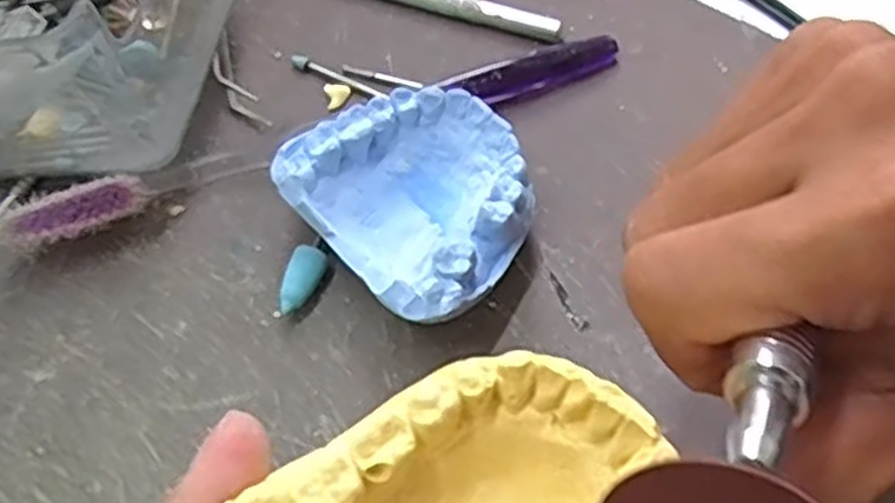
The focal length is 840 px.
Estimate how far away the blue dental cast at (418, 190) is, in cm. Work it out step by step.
Opposite edges: (320, 120), (486, 296)
Actual size ≈ 6.8 cm
Size in pixels = √((486 − 320)² + (296 − 120)²) = 242 px
Depth = focal length × actual size ÷ size in pixels = 840 × 6.8 ÷ 242 = 23.6 cm
